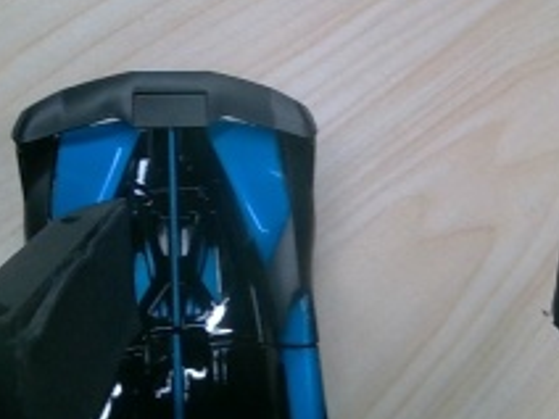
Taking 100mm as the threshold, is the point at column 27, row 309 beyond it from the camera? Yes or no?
No.

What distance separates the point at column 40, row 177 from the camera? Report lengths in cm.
The point at column 40, row 177 sits about 12.9cm away.

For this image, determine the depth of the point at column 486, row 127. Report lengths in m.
I'd estimate 0.184m.

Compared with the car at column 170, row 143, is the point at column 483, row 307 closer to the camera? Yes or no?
No.

